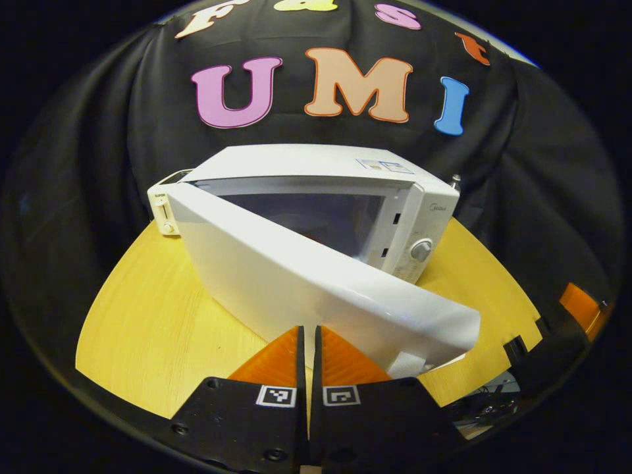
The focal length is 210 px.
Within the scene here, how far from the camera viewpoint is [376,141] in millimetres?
573

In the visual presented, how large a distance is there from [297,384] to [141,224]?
3.066 feet

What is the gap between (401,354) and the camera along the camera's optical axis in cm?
10.8

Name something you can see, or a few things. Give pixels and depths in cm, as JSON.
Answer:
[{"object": "half-open microwave door", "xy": [311, 276], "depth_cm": 12.2}]

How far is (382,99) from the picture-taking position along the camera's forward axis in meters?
0.481

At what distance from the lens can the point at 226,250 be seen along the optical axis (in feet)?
0.562

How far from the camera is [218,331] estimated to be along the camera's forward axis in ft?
0.920

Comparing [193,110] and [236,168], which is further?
[193,110]

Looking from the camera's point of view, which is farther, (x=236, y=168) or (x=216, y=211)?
(x=236, y=168)

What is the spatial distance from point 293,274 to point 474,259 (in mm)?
572

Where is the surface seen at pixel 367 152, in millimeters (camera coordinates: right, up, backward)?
(101, 187, -371)

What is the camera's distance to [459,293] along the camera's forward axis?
36.9cm

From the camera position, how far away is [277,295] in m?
0.157

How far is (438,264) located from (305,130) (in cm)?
55.9

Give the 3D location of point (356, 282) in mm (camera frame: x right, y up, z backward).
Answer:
(23, -29, -117)

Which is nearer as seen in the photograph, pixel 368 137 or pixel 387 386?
pixel 387 386

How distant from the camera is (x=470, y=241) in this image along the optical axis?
537mm

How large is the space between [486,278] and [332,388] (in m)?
0.556
